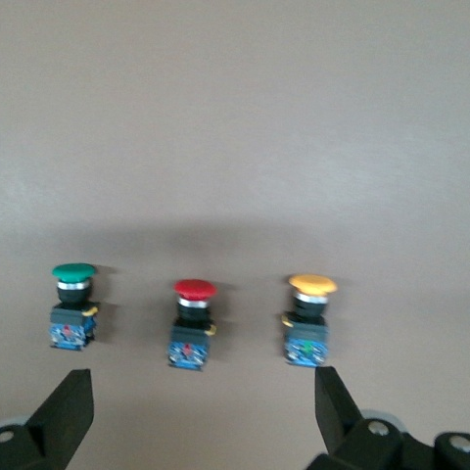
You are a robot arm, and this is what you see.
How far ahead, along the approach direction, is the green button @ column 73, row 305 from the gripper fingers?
19.3 cm.
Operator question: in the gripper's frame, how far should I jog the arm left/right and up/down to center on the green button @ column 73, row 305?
Left 13.4 cm; down 2.8 cm.
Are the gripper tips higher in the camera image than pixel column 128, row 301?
No.
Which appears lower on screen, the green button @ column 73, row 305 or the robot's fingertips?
The robot's fingertips.
